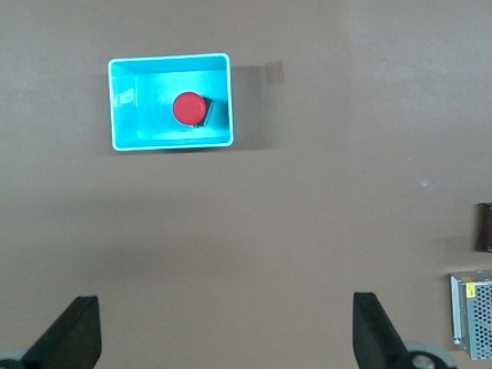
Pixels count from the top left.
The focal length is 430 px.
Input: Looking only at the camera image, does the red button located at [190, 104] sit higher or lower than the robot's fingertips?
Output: higher
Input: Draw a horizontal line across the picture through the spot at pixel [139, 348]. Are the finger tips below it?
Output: no
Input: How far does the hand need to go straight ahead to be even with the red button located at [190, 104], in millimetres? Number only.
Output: 335
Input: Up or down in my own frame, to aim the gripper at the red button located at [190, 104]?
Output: up
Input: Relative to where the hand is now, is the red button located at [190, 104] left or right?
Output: left
